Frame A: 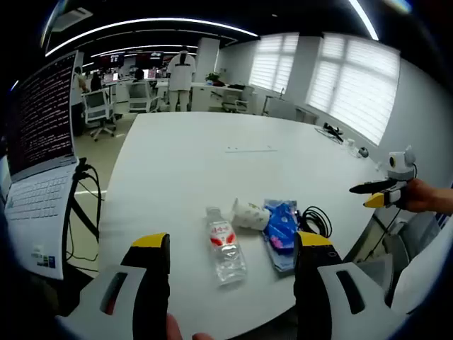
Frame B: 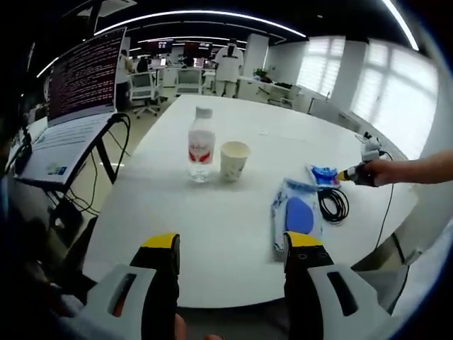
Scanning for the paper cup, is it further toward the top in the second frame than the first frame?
yes

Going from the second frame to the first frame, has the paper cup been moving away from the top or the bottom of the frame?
the top

